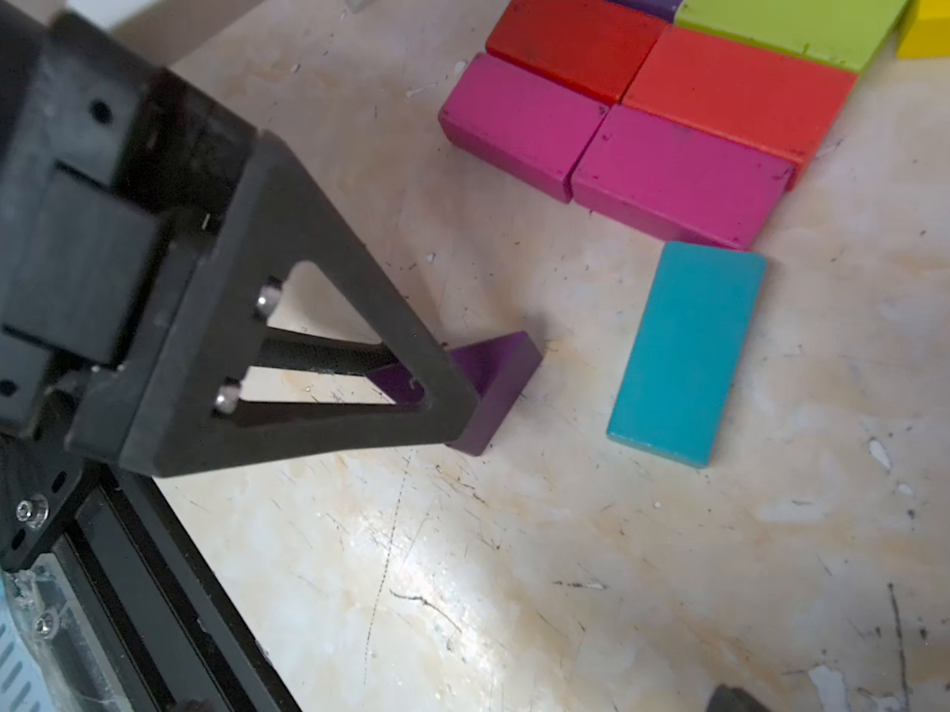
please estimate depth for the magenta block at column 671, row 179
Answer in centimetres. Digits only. 16.3
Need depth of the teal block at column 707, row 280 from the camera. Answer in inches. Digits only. 6.1
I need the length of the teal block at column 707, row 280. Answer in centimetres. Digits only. 6.1
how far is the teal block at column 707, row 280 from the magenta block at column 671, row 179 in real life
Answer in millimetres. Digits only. 34
